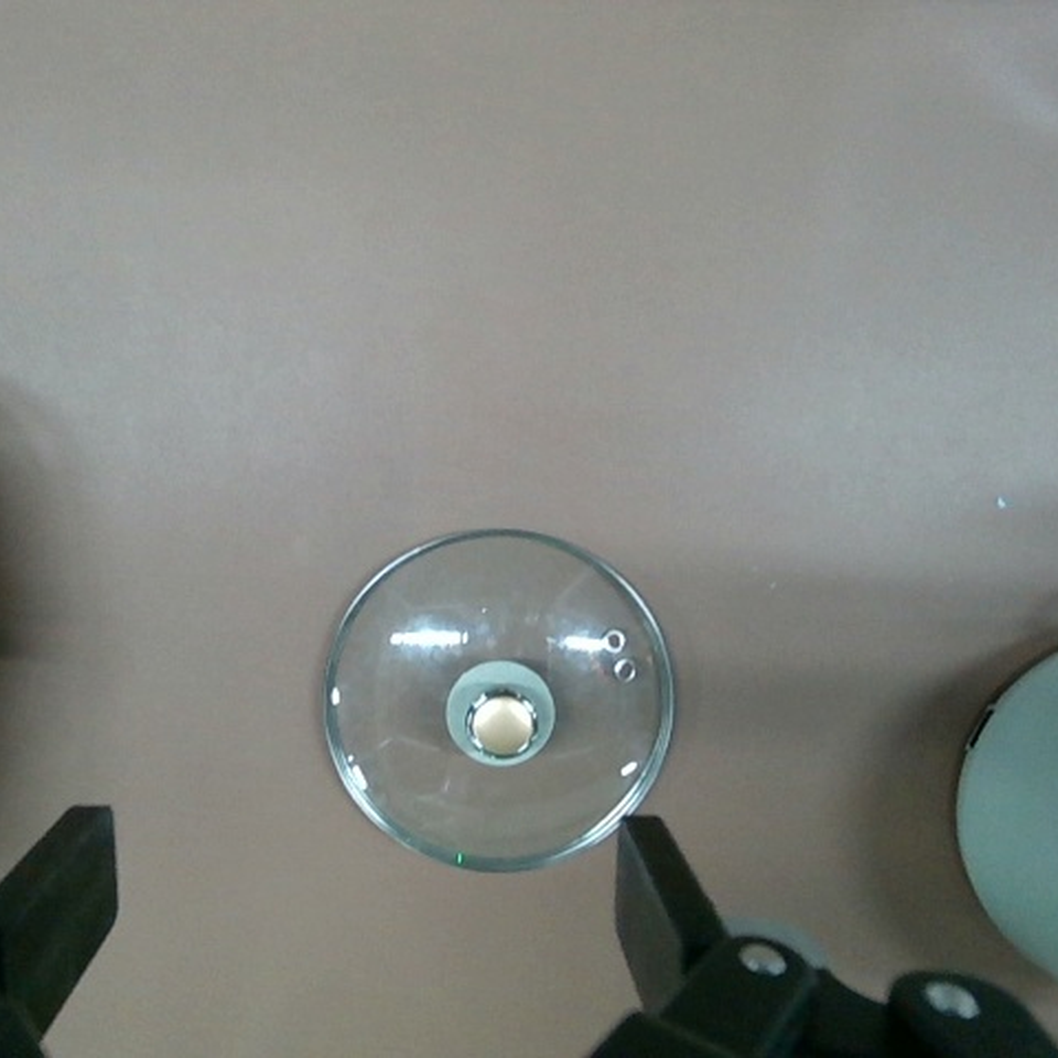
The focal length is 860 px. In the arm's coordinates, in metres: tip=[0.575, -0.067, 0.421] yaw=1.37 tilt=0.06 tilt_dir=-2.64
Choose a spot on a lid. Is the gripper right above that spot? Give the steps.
Lid: pixel (499, 682)
Where the gripper would land: (430, 601)
Error right in the picture ~ 0.044 m
Error up in the picture ~ -0.048 m
Picture right, in the arm's axes = (cos(yaw), sin(yaw)) = (cos(1.37), sin(1.37)) = (0.199, 0.980)
Picture up, in the arm's axes = (-sin(yaw), cos(yaw)) = (-0.980, 0.199)
Move = error right * picture right + error up * picture up = 0.044 * (0.199, 0.980) + (-0.048) * (-0.980, 0.199) = (0.056, 0.034) m
New position = tip + move = (0.575, -0.067) + (0.056, 0.034) = (0.631, -0.033) m
Length of the move = sqrt(0.056**2 + 0.034**2) = 0.066 m
Lined up (within 0.02 m)? 0.066 >= 0.02, so no
